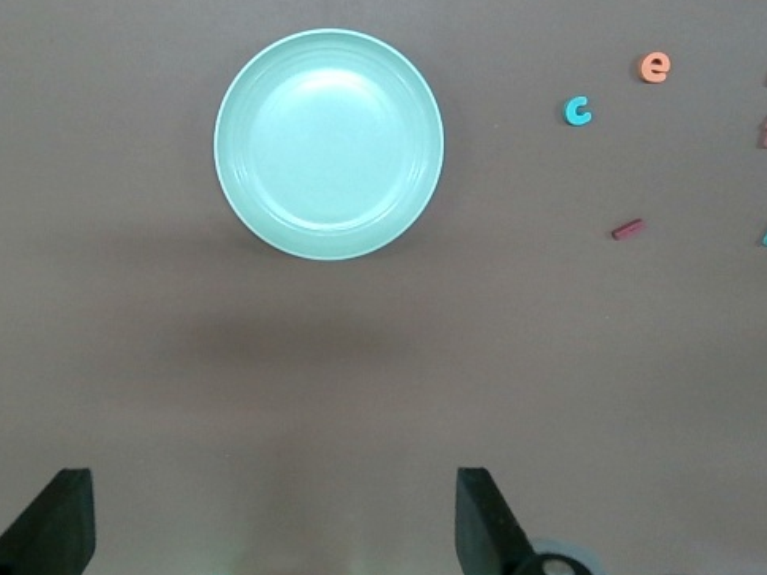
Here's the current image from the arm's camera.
1. What does the green plate at (330, 135) measure across?
Edge to edge, the green plate at (330, 135) spans 19.6 cm.
2. At what distance from the camera does the green plate at (330, 135) appear?
Relative to the camera, the green plate at (330, 135) sits at a depth of 54.5 cm.
